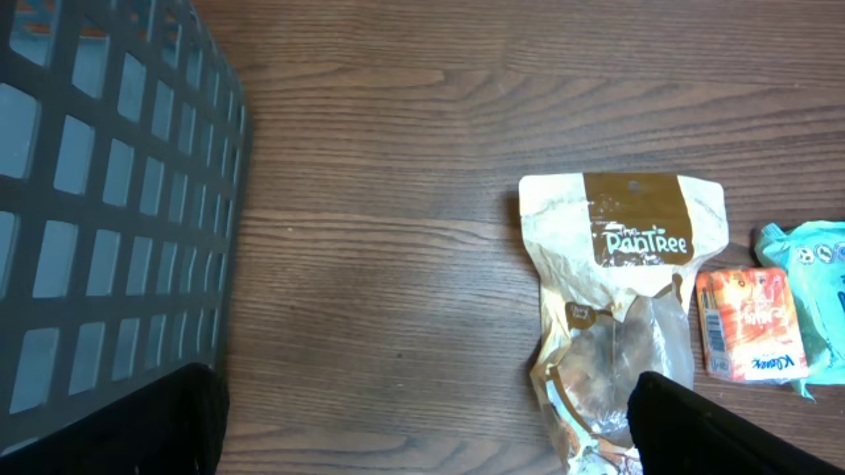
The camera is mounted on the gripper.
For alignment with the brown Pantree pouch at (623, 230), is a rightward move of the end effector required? yes
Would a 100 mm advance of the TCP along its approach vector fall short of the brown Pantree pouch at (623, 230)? yes
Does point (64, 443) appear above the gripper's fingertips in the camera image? no
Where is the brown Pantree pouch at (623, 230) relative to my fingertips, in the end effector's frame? right by 128 mm, down by 43 mm and forward by 178 mm
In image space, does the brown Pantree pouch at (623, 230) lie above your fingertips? yes
